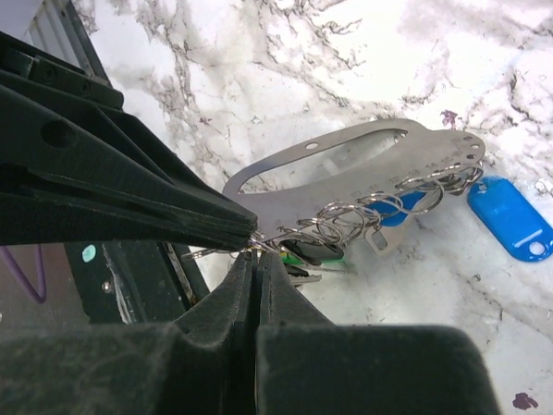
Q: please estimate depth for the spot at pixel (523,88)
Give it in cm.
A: 19.1 centimeters.
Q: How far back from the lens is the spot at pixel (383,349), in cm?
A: 3.1 centimeters.
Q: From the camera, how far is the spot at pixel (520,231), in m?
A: 0.179 meters.
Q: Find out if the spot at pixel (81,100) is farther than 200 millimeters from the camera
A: No.
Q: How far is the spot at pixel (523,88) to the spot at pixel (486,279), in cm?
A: 10.4 centimeters.
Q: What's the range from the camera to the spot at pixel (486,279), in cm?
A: 18.6 centimeters.
